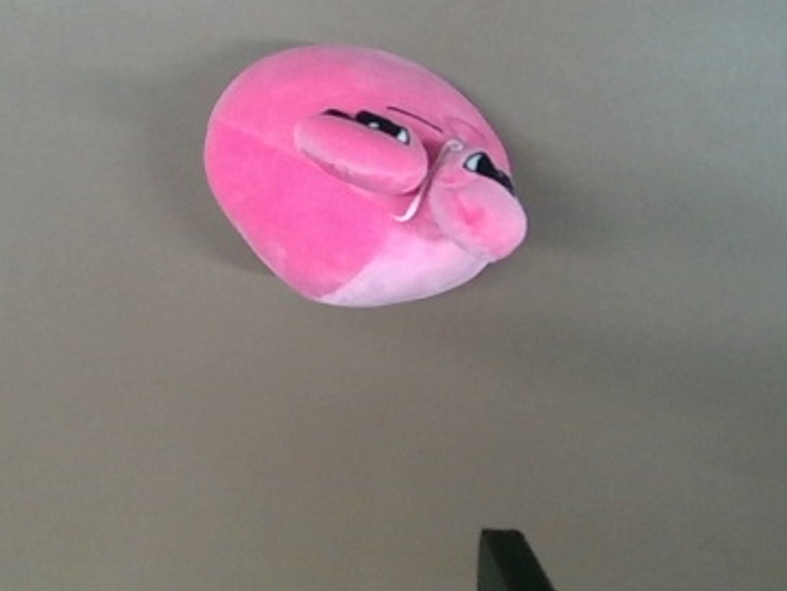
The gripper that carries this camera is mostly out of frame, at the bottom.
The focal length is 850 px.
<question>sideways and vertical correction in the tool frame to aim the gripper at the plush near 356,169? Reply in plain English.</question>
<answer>The in-plane displacement from the gripper axis to the plush near 356,169 amounts to 4.3cm to the right and 8.6cm up.</answer>
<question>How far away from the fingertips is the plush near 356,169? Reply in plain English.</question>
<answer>The gap between the jaw tips and the plush near 356,169 is about 24.6cm.</answer>
